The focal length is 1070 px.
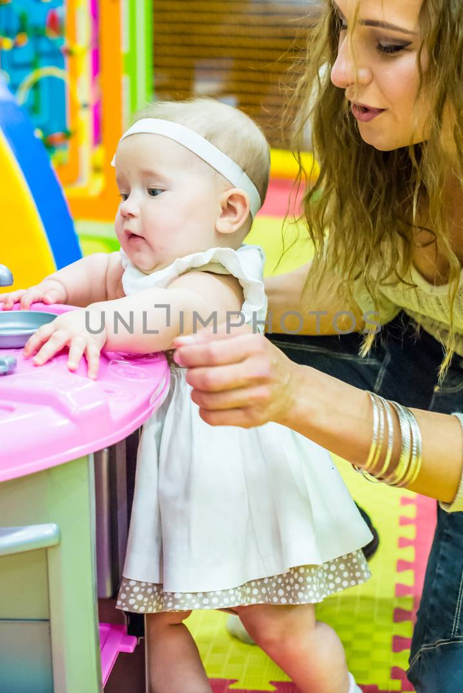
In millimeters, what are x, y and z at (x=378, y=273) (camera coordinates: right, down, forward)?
(172, -85, 1253)

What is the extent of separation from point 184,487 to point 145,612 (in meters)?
0.13

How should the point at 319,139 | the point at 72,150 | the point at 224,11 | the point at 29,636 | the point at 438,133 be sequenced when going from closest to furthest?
the point at 29,636 → the point at 438,133 → the point at 319,139 → the point at 72,150 → the point at 224,11

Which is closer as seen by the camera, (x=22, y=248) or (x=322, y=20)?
(x=322, y=20)

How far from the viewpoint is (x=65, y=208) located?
5.63 ft

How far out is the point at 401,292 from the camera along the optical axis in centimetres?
129

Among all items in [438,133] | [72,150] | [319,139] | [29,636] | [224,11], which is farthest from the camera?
[224,11]

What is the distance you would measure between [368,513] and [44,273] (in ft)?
2.04

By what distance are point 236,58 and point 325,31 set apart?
3.24 m

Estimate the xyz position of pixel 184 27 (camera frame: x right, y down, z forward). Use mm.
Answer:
(-192, -1297, 4324)

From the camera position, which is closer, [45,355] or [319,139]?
[45,355]

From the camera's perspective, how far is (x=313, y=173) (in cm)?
125

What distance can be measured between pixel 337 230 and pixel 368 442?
0.34 metres

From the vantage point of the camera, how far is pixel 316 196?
1257 millimetres

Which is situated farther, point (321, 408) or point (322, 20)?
point (322, 20)

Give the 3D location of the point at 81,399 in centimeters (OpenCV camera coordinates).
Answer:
(-11, 4, 81)

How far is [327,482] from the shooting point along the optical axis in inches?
44.1

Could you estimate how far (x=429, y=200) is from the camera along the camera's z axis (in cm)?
115

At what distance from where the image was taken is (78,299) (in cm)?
119

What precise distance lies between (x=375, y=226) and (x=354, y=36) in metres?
0.27

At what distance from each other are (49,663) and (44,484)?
0.52 feet

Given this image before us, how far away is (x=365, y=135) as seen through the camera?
3.45 ft

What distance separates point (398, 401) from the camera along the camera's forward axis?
1390 millimetres
